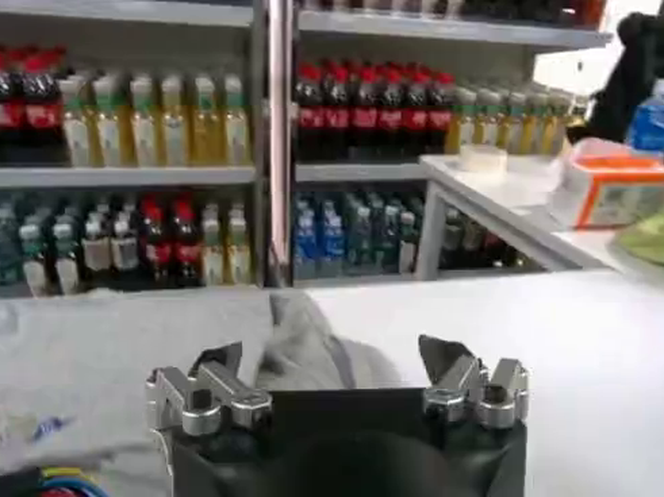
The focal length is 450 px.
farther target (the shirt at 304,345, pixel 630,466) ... the shirt at 304,345
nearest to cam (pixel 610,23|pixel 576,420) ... pixel 576,420
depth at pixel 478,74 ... 152.9 centimetres
